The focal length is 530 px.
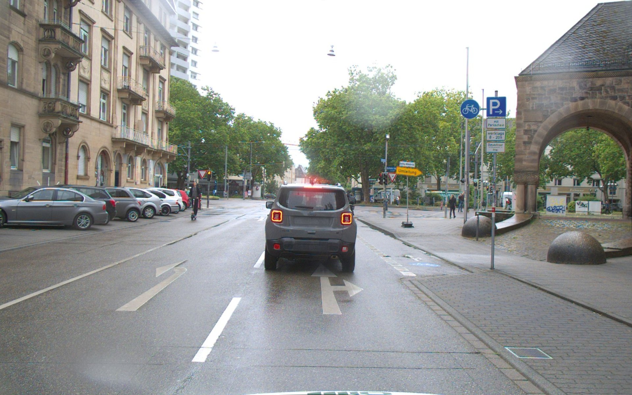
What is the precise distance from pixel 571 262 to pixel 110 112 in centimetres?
3402

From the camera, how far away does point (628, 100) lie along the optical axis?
2301cm

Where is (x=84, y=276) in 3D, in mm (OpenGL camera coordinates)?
(-4252, -1398, -9562)

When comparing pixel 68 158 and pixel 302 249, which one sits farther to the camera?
pixel 68 158

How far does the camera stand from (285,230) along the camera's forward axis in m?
9.85

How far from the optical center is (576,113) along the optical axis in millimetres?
24583

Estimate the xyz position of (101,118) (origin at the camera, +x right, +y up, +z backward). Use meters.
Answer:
(-15.39, 5.06, -37.32)

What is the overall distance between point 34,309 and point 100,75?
32747 mm

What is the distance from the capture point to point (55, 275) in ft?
31.5

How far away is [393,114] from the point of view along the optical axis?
256 feet

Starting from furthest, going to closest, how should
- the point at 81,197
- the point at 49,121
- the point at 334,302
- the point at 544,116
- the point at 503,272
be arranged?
the point at 49,121
the point at 544,116
the point at 81,197
the point at 503,272
the point at 334,302

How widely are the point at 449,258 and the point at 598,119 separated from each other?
18.3m

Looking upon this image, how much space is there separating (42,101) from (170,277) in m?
22.7

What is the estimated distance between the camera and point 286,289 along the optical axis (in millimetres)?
8491

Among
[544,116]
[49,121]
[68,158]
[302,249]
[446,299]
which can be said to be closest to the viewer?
[446,299]

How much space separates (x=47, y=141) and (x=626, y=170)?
3195 cm

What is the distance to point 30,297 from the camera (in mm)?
7594

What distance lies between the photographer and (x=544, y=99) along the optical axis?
24.3 metres

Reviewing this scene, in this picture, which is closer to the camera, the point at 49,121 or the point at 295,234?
the point at 295,234

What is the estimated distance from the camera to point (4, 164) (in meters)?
24.7

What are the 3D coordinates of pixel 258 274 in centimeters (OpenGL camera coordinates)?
(-115, -139, -970)

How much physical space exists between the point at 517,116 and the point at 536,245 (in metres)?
9.96

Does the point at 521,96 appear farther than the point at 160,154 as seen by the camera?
No
